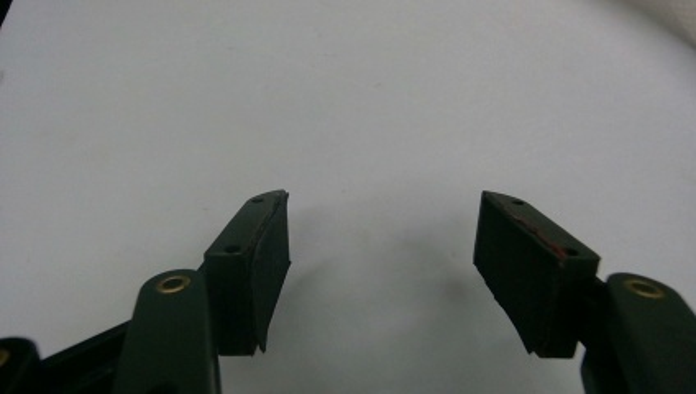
Q1. What is the depth value of the surface at [478, 123] in cm?
A1. 15.1

Q2. Is the surface at [197, 86] nearer the camera than the surface at [622, 187] is? (Y/N)
A2. N

Q3. Would you say the surface at [77, 46] or the surface at [20, 270] is farther from the camera?
A3. surface at [77, 46]

Q4. Estimate, in the real 3D scene, the distance from the surface at [429, 133] to the surface at [77, 46]. In cm, please.
A4. 18.8

Q5. Tell me the distance from the camera to the surface at [429, 133]. In cm, please.
A5. 14.9

Q6. How far away from the viewer does the surface at [248, 166] sit in cm?
A6. 14.0

Q7. Taking depth into account, what's the distance between the surface at [20, 270] and the surface at [478, 123] in cm?
A7. 17.7

